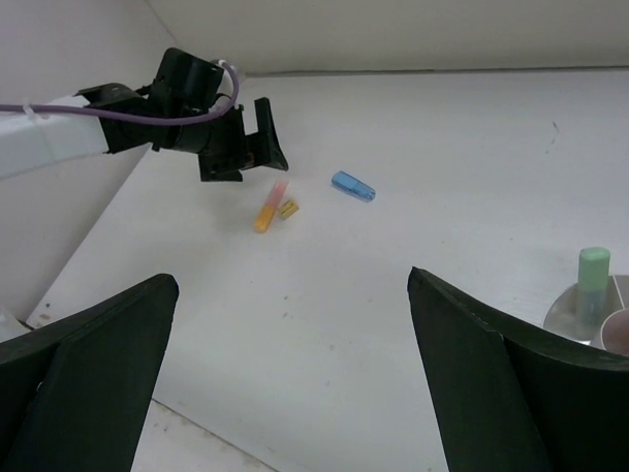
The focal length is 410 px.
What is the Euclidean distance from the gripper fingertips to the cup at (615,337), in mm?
The gap is 343 millimetres.

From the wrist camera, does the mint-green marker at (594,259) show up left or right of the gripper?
That's right.

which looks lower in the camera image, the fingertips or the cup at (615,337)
In the camera image, the cup at (615,337) appears lower than the fingertips.

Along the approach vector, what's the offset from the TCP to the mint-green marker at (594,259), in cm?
12.3 centimetres more.

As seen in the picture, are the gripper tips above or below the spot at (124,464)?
The gripper tips appear above the spot at (124,464) in the picture.

